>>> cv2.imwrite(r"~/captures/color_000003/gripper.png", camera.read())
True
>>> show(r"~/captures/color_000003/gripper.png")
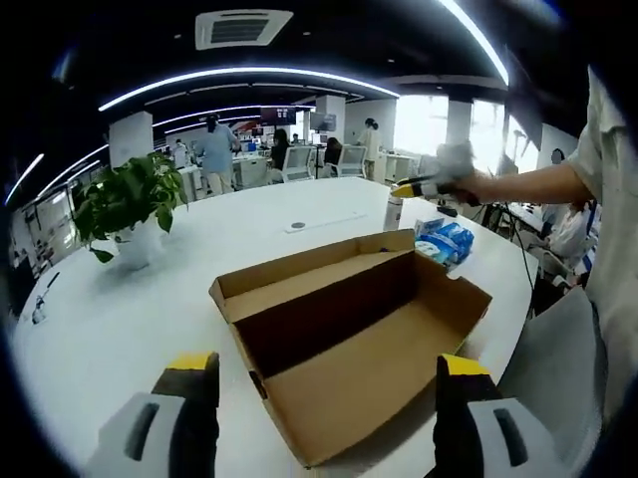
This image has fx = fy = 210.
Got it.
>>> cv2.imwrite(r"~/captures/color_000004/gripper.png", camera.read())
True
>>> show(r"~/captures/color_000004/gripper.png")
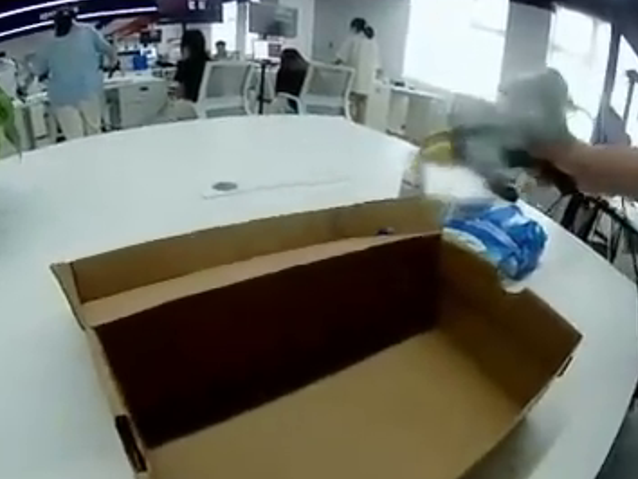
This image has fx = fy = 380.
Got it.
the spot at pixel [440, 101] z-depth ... 4434 mm
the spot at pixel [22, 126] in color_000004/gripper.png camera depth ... 2263 mm
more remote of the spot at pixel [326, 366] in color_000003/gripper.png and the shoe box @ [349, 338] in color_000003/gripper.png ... the shoe box @ [349, 338] in color_000003/gripper.png
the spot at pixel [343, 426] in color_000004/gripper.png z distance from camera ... 234 mm
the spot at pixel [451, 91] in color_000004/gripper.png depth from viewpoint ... 4669 mm
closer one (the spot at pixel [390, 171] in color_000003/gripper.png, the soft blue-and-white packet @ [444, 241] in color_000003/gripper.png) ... the soft blue-and-white packet @ [444, 241] in color_000003/gripper.png
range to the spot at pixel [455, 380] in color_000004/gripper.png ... 290 mm
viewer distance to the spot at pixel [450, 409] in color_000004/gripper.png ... 262 mm
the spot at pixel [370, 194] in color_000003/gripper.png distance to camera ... 939 mm
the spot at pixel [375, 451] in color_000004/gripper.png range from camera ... 220 mm
